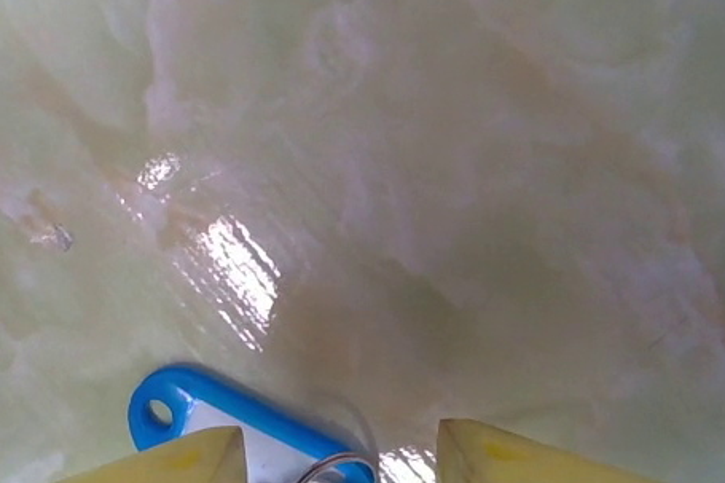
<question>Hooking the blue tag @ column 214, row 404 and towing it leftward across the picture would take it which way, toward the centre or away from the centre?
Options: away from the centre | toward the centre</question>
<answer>away from the centre</answer>
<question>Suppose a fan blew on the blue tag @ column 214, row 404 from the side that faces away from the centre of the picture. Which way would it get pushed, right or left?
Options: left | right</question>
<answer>right</answer>
